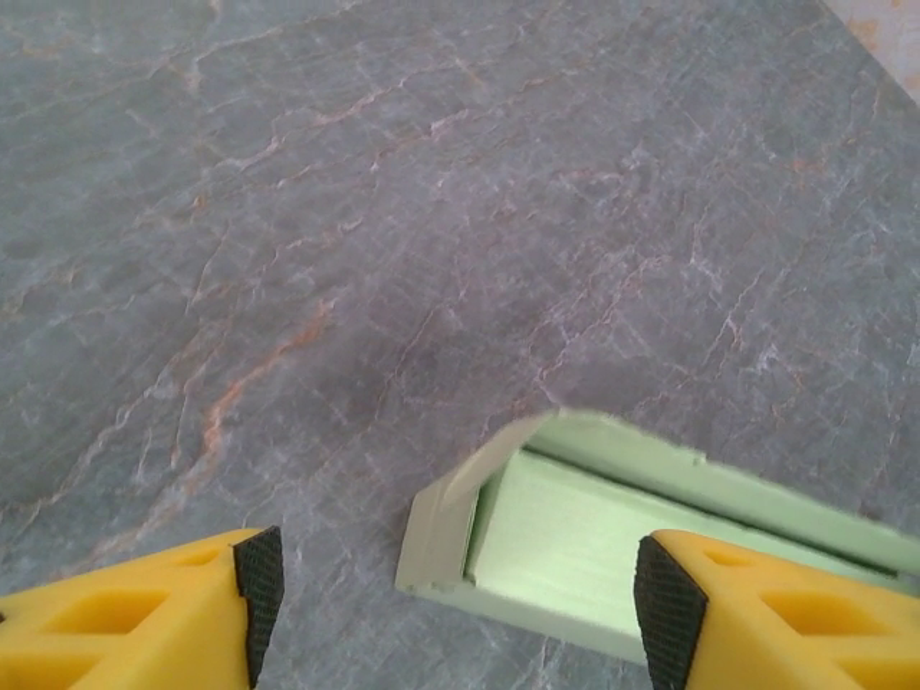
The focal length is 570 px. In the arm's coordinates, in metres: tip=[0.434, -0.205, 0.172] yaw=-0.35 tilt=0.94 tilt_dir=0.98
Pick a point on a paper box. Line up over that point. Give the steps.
Paper box: at (604, 545)
Going straight down, the gripper lands at: (345, 594)
Offset right in the image ≈ 0.060 m
Offset up in the image ≈ 0.009 m
Image right, in the arm's axes = (cos(yaw), sin(yaw)) = (cos(-0.35), sin(-0.35)) = (0.939, -0.343)
Image up, in the arm's axes = (-sin(yaw), cos(yaw)) = (0.343, 0.939)
Move = offset right × image right + offset up × image up = 0.060 × (0.939, -0.343) + 0.009 × (0.343, 0.939) = (0.059, -0.012) m
New position = tip + move = (0.434, -0.205) + (0.059, -0.012) = (0.493, -0.217) m
Length of the move = √(0.059² + (-0.012)²) = 0.060 m
Lined up before moving (within 0.02 m)? 0.060 ≥ 0.02, so no
